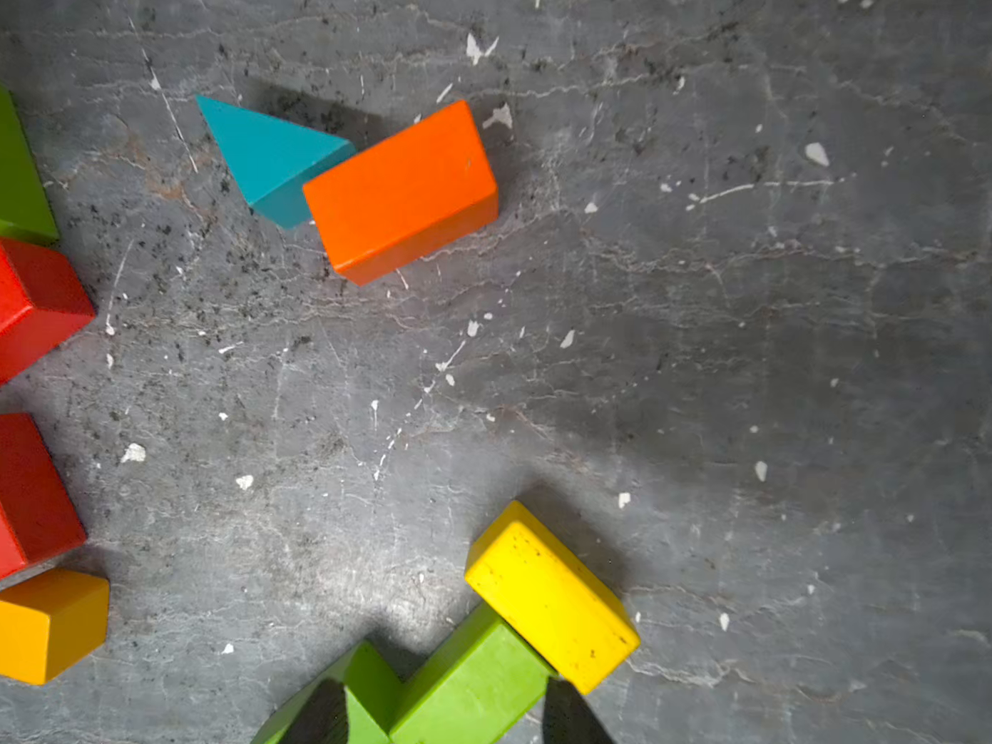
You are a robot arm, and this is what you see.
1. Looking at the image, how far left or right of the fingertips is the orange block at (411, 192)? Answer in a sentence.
The side-to-side move that centers the gripper on the orange block at (411, 192) is 1.5 cm to the left.
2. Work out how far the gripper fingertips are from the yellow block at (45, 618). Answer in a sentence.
The distance separating the yellow block at (45, 618) from the fingertips is 18.7 cm.
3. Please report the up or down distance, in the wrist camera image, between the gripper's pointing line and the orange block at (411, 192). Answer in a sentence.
In the gripper's frame, the orange block at (411, 192) sits relative to its pointing line, up or down, at 8.2 cm up.
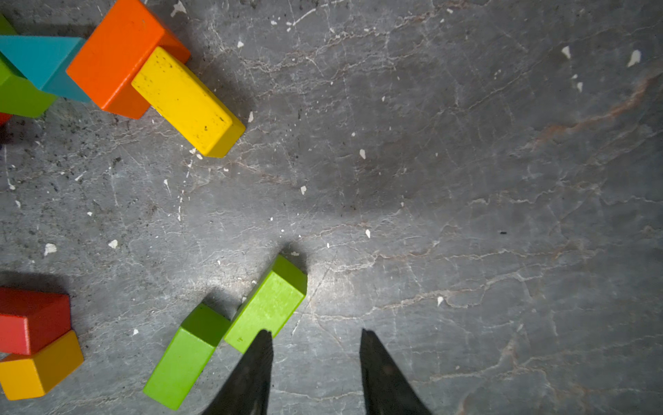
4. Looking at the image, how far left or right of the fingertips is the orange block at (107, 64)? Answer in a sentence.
The side-to-side move that centers the gripper on the orange block at (107, 64) is 12.6 cm to the left.
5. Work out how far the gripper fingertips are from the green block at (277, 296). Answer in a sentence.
The distance separating the green block at (277, 296) from the fingertips is 7.0 cm.
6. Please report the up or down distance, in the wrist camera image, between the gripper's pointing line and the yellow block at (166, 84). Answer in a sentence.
In the gripper's frame, the yellow block at (166, 84) sits relative to its pointing line, up or down, at 8.8 cm up.
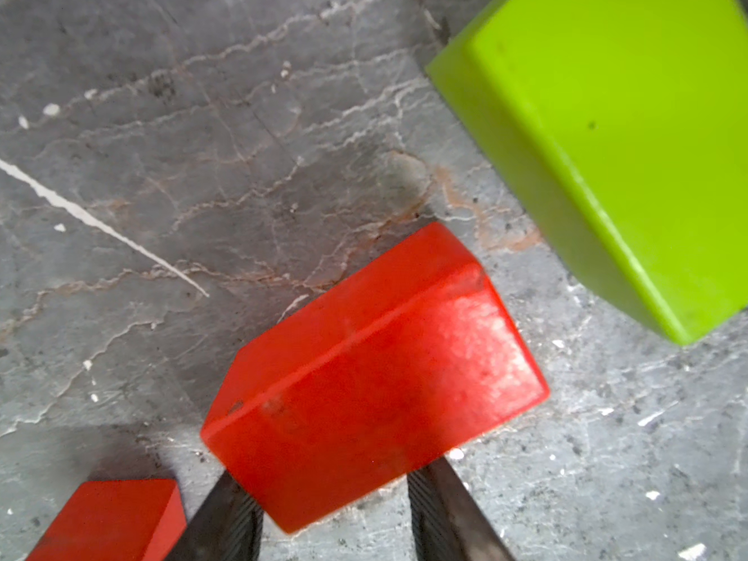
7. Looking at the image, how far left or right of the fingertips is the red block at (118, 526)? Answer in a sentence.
The side-to-side move that centers the gripper on the red block at (118, 526) is 5.6 cm to the left.
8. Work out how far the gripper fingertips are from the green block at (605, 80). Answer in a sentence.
The distance separating the green block at (605, 80) from the fingertips is 9.2 cm.
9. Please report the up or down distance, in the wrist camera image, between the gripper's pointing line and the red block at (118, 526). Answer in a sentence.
In the gripper's frame, the red block at (118, 526) sits relative to its pointing line, up or down, at 1.5 cm down.
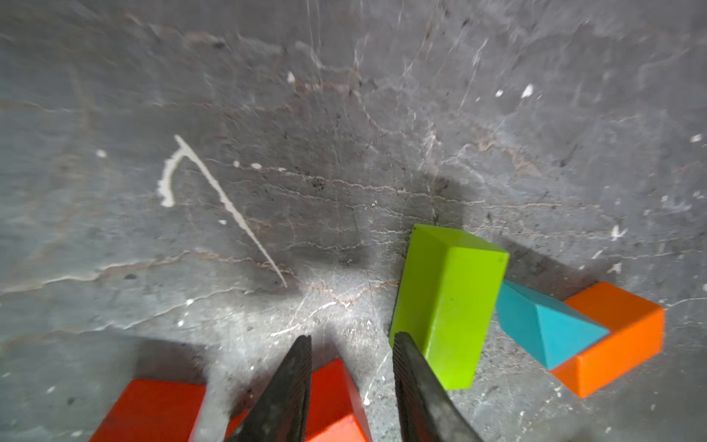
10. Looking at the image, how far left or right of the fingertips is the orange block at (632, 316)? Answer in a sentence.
The side-to-side move that centers the gripper on the orange block at (632, 316) is 15.0 cm to the right.
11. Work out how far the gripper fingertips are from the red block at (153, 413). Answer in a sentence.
The distance separating the red block at (153, 413) from the fingertips is 8.0 cm.
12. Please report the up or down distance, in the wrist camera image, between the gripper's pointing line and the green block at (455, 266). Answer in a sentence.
In the gripper's frame, the green block at (455, 266) sits relative to its pointing line, up or down, at 2.8 cm up.
